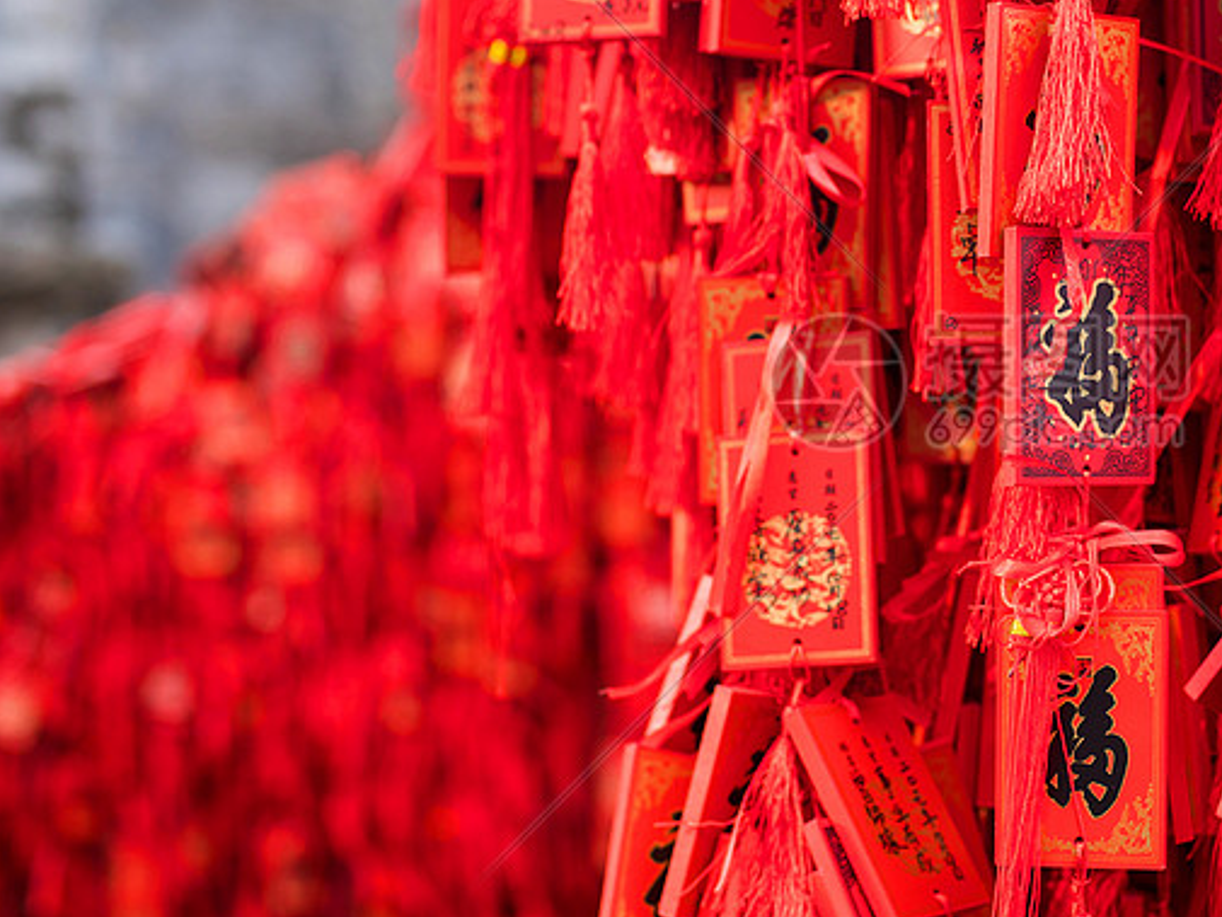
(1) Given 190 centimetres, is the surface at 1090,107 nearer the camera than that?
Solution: yes
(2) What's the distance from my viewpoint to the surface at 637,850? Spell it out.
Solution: one hundred three centimetres
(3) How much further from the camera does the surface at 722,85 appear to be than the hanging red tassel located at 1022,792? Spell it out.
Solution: fifteen centimetres
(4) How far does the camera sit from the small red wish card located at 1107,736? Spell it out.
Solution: ninety-four centimetres
